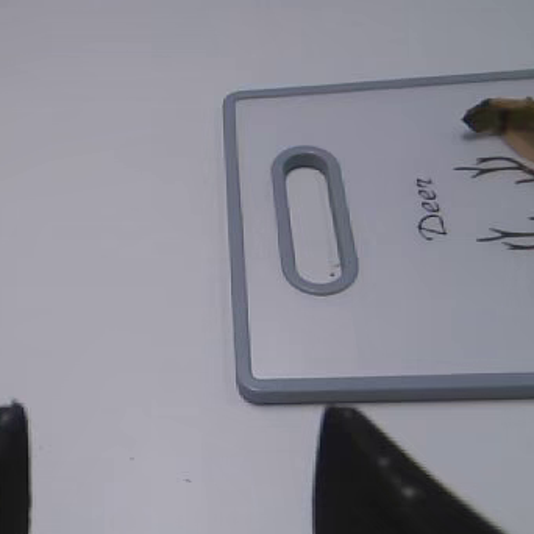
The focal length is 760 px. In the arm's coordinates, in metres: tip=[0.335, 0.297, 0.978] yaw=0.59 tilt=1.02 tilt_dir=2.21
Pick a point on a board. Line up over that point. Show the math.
Board: at (402, 367)
Going straight down, the gripper lands: below the picture
Error right in the picture ≈ 0.098 m
Error up in the picture ≈ 0.137 m
Picture right, in the arm's axes = (cos(yaw), sin(yaw)) = (cos(0.59), sin(0.59)) = (0.831, 0.556)
Picture up, in the arm's axes = (-sin(yaw), cos(yaw)) = (-0.556, 0.831)
Move = error right × picture right + error up × picture up = 0.098 × (0.831, 0.556) + 0.137 × (-0.556, 0.831) = (0.005, 0.168) m
New position = tip + move = (0.335, 0.297) + (0.005, 0.168) = (0.340, 0.465) m
Length of the move = √(0.005² + 0.168²) = 0.168 m
Lined up before moving (within 0.02 m)? 0.168 ≥ 0.02, so no
